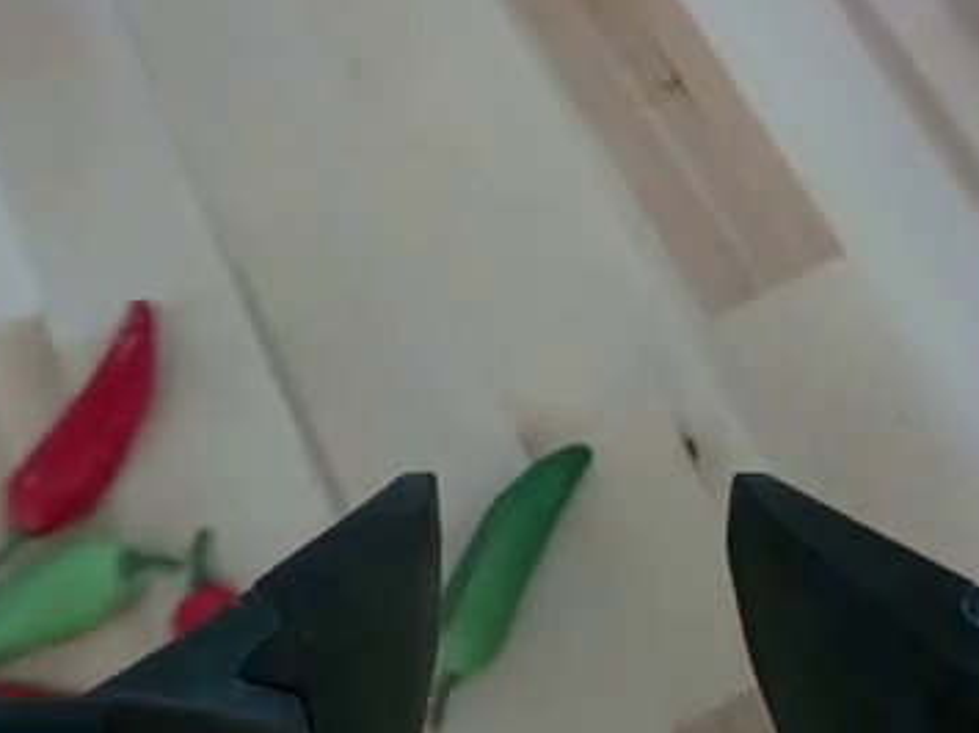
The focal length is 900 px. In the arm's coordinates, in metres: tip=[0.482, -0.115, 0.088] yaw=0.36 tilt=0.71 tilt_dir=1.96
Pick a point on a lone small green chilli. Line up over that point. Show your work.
Lone small green chilli: pixel (506, 566)
Where the gripper would land: (565, 597)
Offset right in the image ≈ -0.012 m
Offset up in the image ≈ 0.005 m
Image right, in the arm's axes = (cos(yaw), sin(yaw)) = (cos(0.36), sin(0.36)) = (0.936, 0.352)
Image up, in the arm's axes = (-sin(yaw), cos(yaw)) = (-0.352, 0.936)
Move = offset right * image right + offset up * image up = -0.012 * (0.936, 0.352) + 0.005 * (-0.352, 0.936) = (-0.013, 0.000) m
Goal = tip + move = (0.482, -0.115) + (-0.013, 0.000) = (0.469, -0.115) m
Length of the move = sqrt((-0.013)^2 + 0.000^2) = 0.013 m
Lined up to begin with (within 0.02 m)? 0.013 < 0.02, so yes
